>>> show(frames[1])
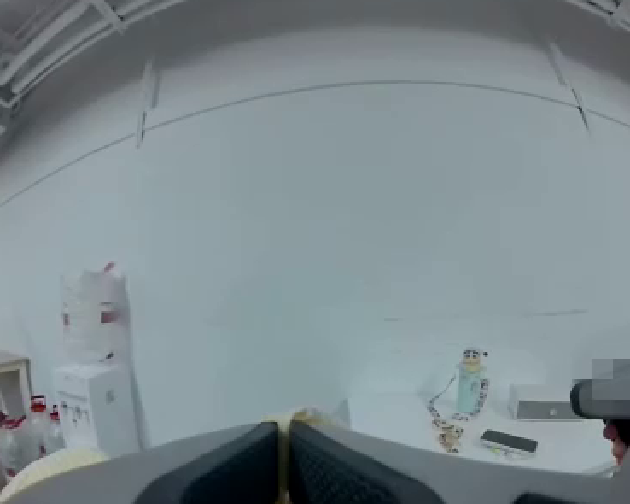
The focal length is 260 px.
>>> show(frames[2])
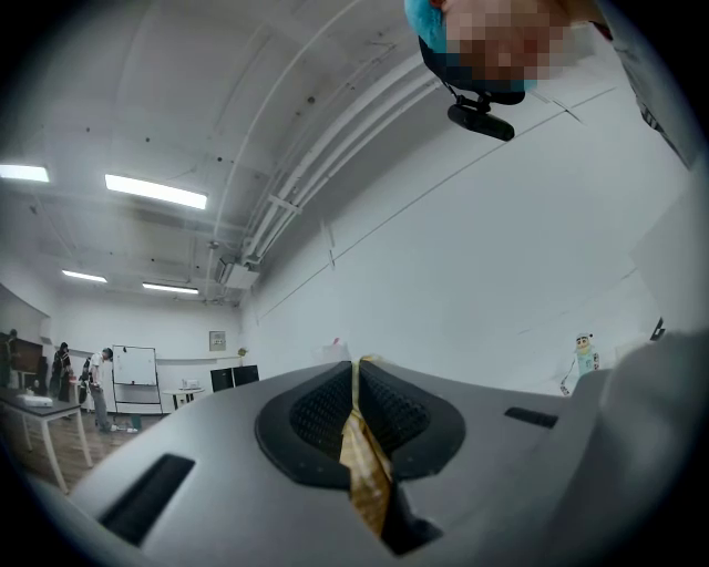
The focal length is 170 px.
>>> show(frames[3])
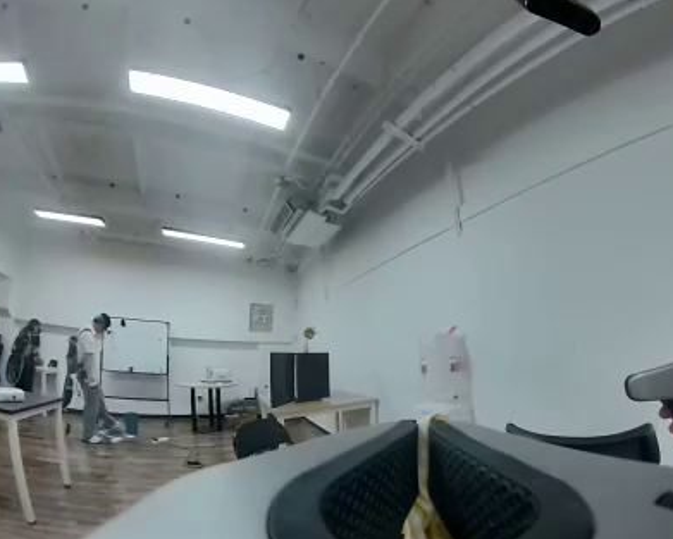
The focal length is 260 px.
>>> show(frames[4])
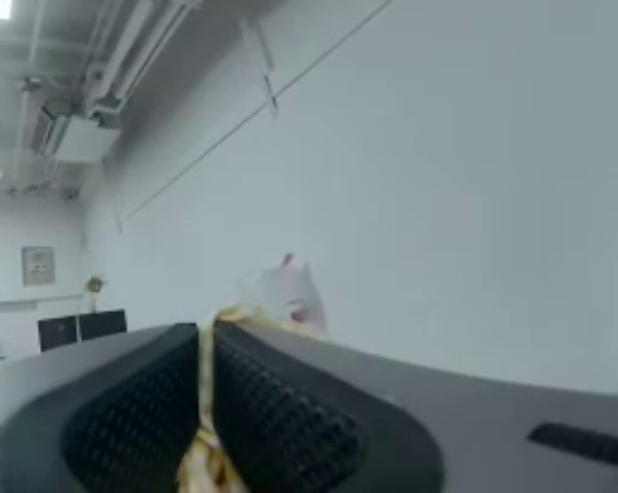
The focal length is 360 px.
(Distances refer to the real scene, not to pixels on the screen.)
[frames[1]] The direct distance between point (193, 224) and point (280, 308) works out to 58.0 cm.
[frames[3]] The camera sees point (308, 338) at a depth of 293.5 cm.
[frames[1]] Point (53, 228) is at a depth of 128.3 cm.
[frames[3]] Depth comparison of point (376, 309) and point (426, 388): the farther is point (376, 309).
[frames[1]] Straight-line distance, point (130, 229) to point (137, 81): 109.6 cm.
